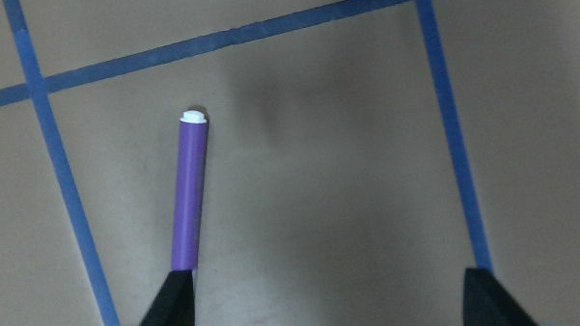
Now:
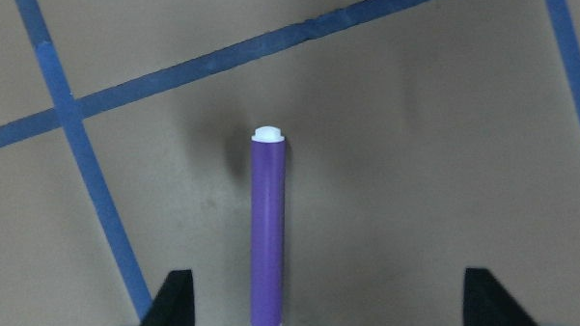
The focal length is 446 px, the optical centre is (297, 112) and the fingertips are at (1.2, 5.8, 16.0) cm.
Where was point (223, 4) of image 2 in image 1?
[166, 11]
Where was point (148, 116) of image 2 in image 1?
[100, 95]
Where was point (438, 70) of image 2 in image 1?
[334, 76]
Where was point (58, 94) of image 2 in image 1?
[29, 72]
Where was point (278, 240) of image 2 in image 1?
[196, 202]
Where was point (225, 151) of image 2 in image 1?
[160, 127]
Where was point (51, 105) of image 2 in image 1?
[23, 81]
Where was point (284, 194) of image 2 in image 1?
[204, 165]
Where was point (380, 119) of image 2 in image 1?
[287, 110]
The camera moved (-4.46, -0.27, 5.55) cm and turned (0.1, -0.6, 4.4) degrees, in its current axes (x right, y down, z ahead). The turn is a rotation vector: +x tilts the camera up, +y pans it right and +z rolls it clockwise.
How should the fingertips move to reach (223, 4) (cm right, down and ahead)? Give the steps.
In image 1: (166, 11)
Lens distortion: small
Without the rotation = (166, 11) rotated by (-0.1, 0.6, -4.4) degrees = (164, 22)
Shift in x = 164 − 223 = -59 px
Pixels from centre = 164 − 297 = -133 px
Depth = (focal length × move right − pixels from centre × move ahead) / shift = (446 × (-4.46) − (-133) × 5.55) / (-59) = (-1989.16 − (-738.15)) / (-59) = -1251.01 / (-59) = 21.2 cm
Right of the camera = (x − centre x) × depth / focal length = (223 − 297) × 21.2 / 446 = -3.5 cm
Down from the camera = (y − centre y) × depth / focal length = (4 − 112) × 21.2 / 446 = -5.1 cm
From the fingertips = (right, down, depth) − fingertips = (-3.5, -5.1, 21.2) − (1.2, 5.8, 16.0) = (-4.7, -10.9, 5.2) cm
Would closing now pinch that exact spot? no
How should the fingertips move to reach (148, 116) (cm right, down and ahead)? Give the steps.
In image 1: (100, 95)
Lens distortion: small
Without the rotation = (100, 95) rotated by (-0.1, 0.6, -4.4) degrees = (105, 111)
Shift in x = 105 − 148 = -43 px
Pixels from centre = 105 − 297 = -192 px
Depth = (focal length × move right − pixels from centre × move ahead) / shift = (446 × (-4.46) − (-192) × 5.55) / (-43) = (-1989.16 − (-1065.6)) / (-43) = -923.56 / (-43) = 21.5 cm
Right of the camera = (x − centre x) × depth / focal length = (148 − 297) × 21.5 / 446 = -7.2 cm
Down from the camera = (y − centre y) × depth / focal length = (116 − 112) × 21.5 / 446 = 0.2 cm
From the fingertips = (right, down, depth) − fingertips = (-7.2, 0.2, 21.5) − (1.2, 5.8, 16.0) = (-8.4, -5.6, 5.5) cm
Would closing now pinch that exact spot? no
